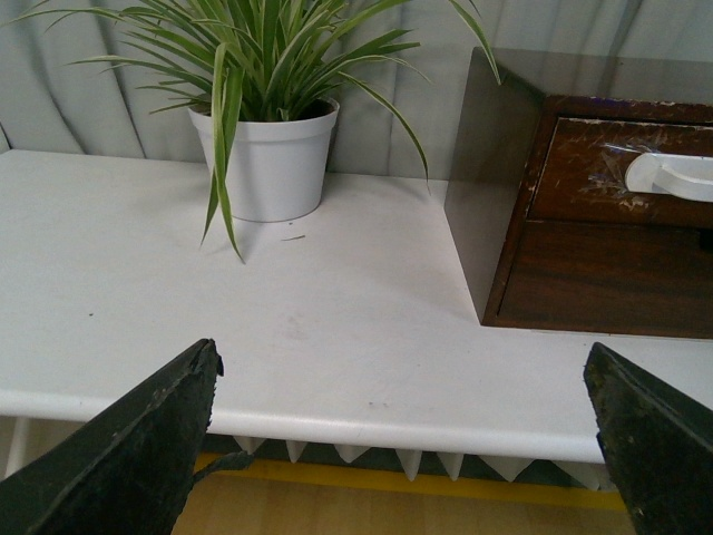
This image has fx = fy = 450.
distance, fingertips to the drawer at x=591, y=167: 292 mm
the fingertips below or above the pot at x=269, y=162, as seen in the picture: below
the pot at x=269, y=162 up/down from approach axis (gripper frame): down: 75 mm
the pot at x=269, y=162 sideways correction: left: 108 mm
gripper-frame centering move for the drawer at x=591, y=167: right: 163 mm and down: 28 mm
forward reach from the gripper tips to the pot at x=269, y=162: 419 mm
